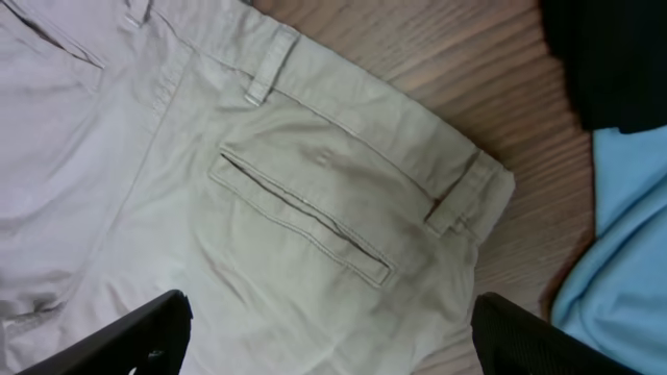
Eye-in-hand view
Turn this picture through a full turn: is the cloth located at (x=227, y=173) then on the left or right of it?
left
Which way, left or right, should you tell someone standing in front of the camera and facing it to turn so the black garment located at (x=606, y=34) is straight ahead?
left
